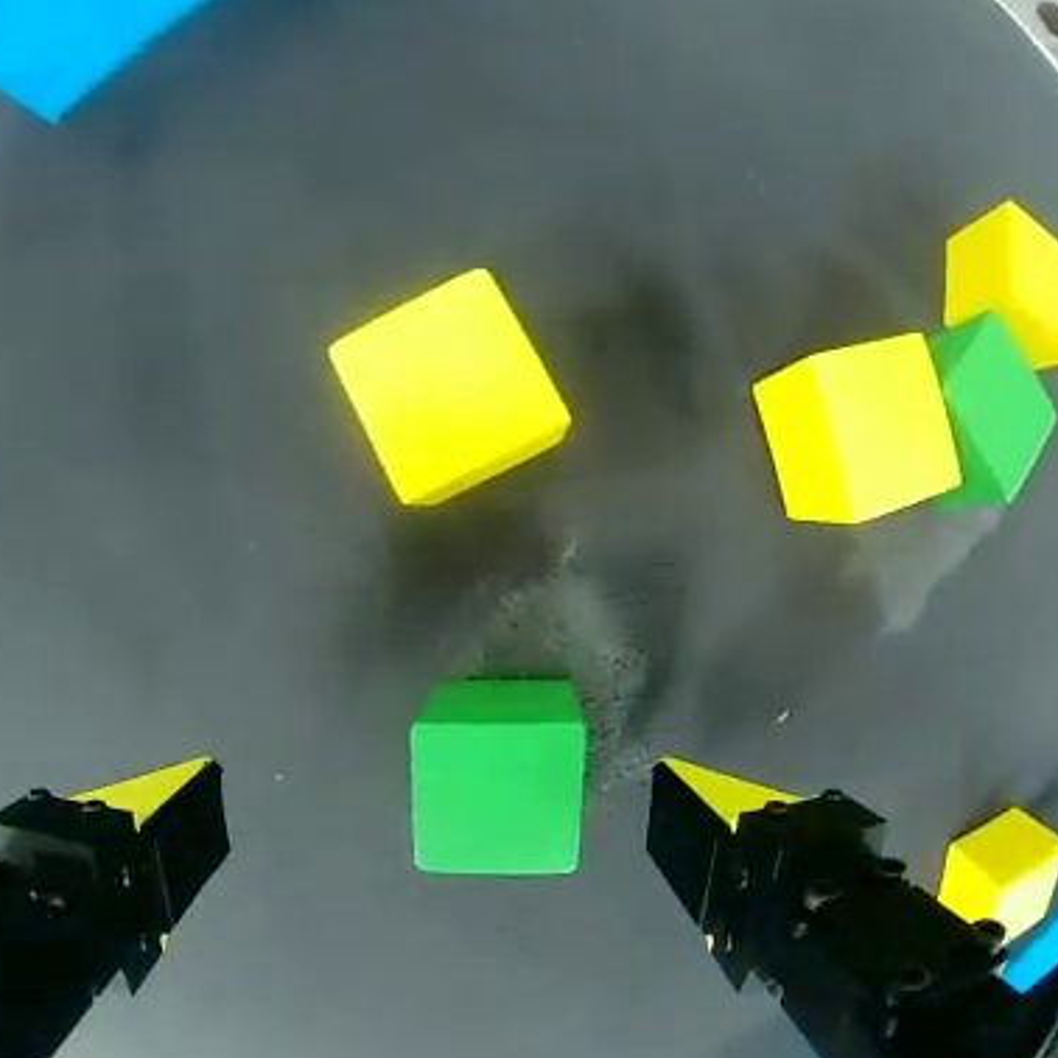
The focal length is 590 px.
Prompt: Tell me how far it is between the yellow cube @ (449,387) and the counter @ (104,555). Report lengths in centimetres.
Response: 10.1

Prompt: In this image, which is closer: the yellow cube or the counter?
Response: yellow cube

Prompt: Would a 1 cm slot accommodate the yellow cube widthwise?
Response: No.

